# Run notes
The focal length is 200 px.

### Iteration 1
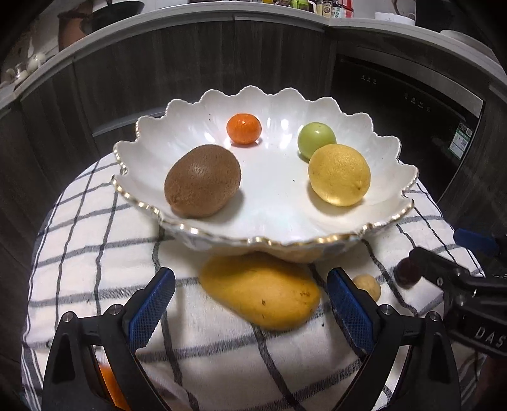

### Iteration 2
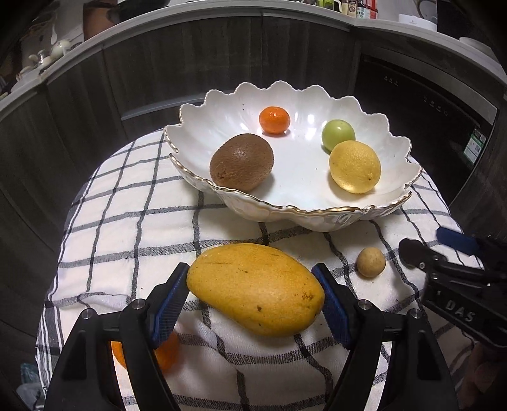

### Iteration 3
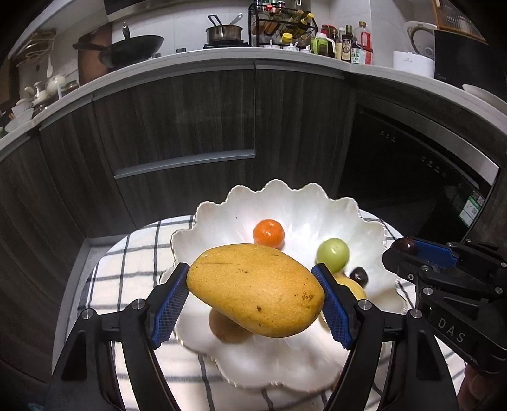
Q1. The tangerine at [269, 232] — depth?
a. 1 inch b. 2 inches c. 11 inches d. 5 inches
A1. c

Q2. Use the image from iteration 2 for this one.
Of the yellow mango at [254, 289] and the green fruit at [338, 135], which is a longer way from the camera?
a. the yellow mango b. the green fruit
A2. b

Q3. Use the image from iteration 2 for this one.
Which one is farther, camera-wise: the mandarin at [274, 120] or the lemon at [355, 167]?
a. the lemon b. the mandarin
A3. b

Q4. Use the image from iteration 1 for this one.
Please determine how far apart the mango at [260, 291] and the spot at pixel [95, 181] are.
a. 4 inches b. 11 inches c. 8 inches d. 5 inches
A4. b

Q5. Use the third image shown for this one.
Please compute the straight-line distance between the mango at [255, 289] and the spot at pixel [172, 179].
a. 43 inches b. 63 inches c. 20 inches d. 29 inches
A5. d

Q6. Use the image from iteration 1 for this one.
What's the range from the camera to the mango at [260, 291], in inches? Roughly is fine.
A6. 4 inches

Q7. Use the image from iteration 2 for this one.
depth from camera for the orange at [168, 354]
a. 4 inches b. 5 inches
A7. a

